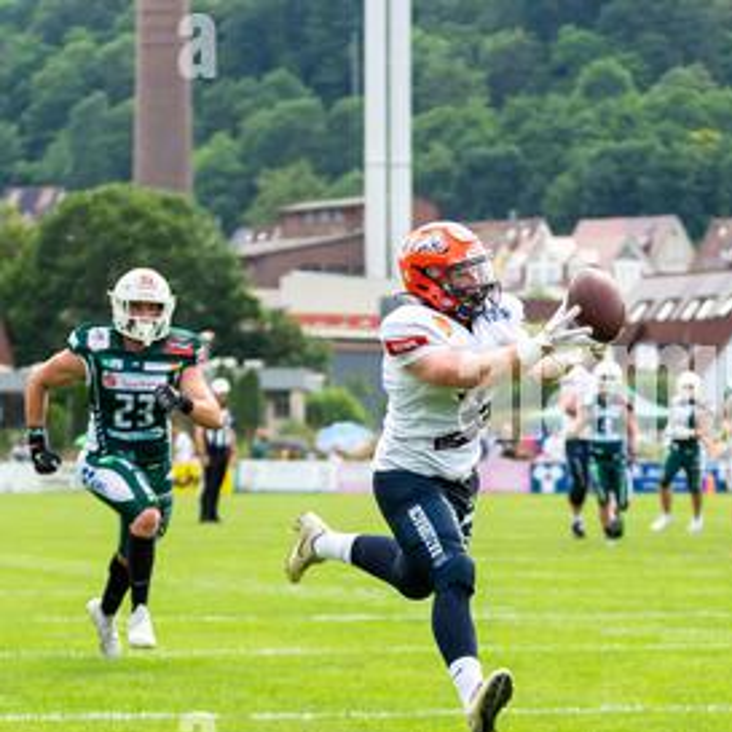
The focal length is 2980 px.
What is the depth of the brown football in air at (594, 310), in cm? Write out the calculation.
Opposite edges: (597, 268), (597, 342)
Real size ≈ 26.9 cm
Size in the image = 342 − 268 = 74 px
Distance = focal length × real size ÷ size in the image = 2980 × 26.9 ÷ 74 = 1083.3 cm
